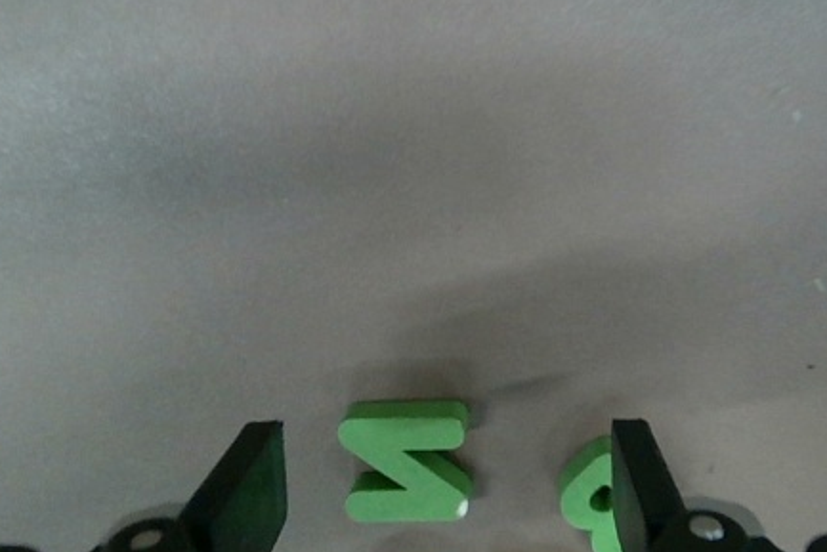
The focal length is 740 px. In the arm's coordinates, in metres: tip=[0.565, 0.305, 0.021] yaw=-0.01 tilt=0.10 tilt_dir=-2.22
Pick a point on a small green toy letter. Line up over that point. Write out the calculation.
Small green toy letter: at (403, 438)
Where the gripper would land: (456, 397)
Gap right in the image: about -0.014 m
Gap up in the image: about -0.009 m
Image right, in the arm's axes = (cos(yaw), sin(yaw)) = (cos(-0.01), sin(-0.01)) = (1.000, -0.010)
Image up, in the arm's axes = (-sin(yaw), cos(yaw)) = (0.010, 1.000)
Move = gap right * image right + gap up * image up = -0.014 * (1.000, -0.010) + (-0.009) * (0.010, 1.000) = (-0.014, -0.009) m
New position = tip + move = (0.565, 0.305) + (-0.014, -0.009) = (0.551, 0.296) m
Length of the move = sqrt((-0.014)^2 + (-0.009)^2) = 0.017 m
Lined up to begin with (within 0.02 m)? 0.017 < 0.02, so yes
